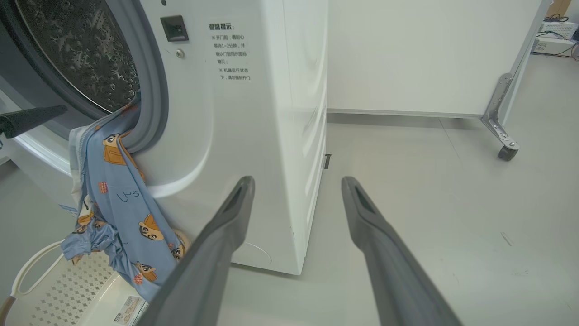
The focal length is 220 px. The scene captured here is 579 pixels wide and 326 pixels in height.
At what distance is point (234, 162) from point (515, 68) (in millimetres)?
1024

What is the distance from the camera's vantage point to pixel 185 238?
1.387ft

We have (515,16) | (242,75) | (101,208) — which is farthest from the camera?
(515,16)

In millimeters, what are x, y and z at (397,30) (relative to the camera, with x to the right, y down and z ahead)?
(370, -505, 719)

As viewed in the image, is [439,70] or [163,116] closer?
[163,116]

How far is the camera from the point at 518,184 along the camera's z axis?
64.6 cm

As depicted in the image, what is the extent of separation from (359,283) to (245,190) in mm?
474

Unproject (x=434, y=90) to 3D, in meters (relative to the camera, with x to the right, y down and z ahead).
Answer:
(0.559, -0.340, 0.814)

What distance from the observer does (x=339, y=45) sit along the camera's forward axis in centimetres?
79.0

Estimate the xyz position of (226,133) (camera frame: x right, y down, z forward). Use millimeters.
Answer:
(-70, -55, 254)

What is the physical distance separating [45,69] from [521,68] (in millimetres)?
1291

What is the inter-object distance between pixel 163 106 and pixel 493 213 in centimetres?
80.0

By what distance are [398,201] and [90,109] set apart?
2.505ft

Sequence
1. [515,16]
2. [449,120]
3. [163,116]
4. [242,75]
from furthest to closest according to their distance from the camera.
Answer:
[449,120] → [515,16] → [163,116] → [242,75]

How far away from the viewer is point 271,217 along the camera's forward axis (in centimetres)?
34.6

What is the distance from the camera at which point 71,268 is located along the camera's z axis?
0.447 meters

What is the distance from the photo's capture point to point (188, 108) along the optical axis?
0.268 m

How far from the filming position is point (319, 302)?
458mm

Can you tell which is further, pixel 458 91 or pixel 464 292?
pixel 458 91

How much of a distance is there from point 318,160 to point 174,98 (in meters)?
0.413

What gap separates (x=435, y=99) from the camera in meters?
0.834

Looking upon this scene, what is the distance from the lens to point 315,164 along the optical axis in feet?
1.779
